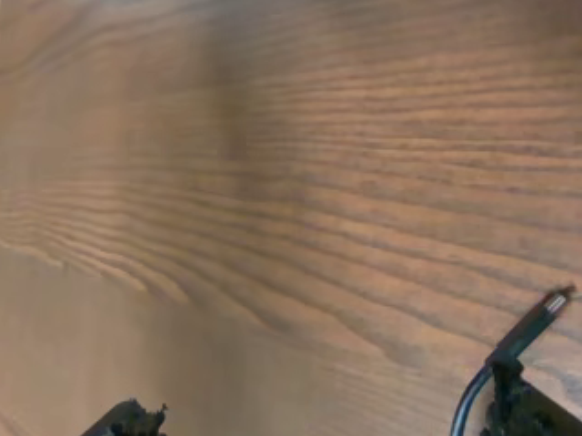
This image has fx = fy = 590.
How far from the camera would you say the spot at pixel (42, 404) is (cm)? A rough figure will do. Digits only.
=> 57
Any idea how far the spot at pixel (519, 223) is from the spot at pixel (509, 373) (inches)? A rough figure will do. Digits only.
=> 2
